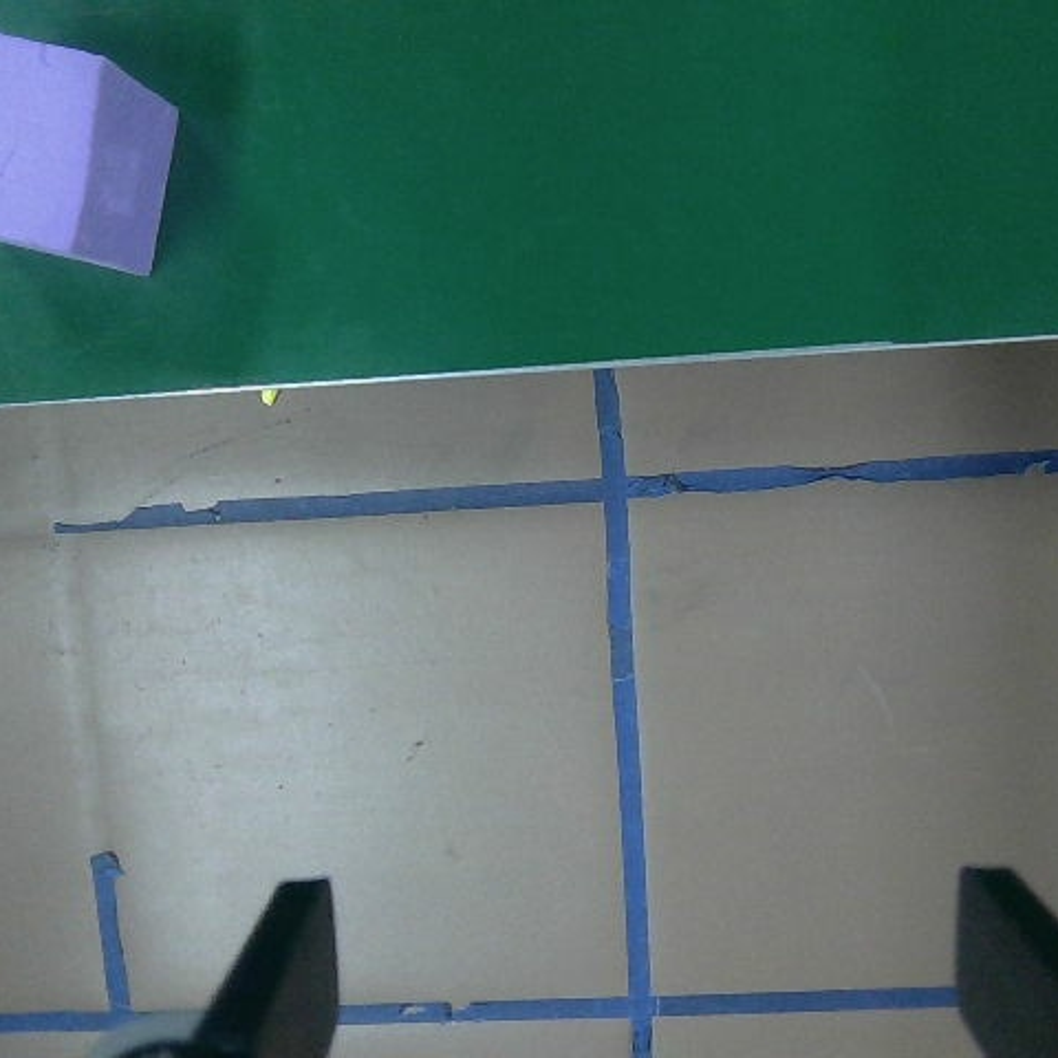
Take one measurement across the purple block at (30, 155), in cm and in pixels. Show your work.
Physical span: about 6.3 cm
Edges: (11, 243), (55, 45)
Apparent span = sqrt((55 - 11)^2 + (243 - 45)^2) = 203 px
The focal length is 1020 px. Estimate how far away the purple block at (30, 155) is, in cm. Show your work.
Depth = focal length * physical span / apparent span = 1020 * 6.3 / 203 = 31.7 cm
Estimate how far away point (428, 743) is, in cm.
46.4
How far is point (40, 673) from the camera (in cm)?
46.9
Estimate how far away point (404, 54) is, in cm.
35.5
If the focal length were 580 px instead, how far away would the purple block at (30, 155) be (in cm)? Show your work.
Depth = focal length * physical span / apparent span = 580 * 6.3 / 203 = 18.0 cm
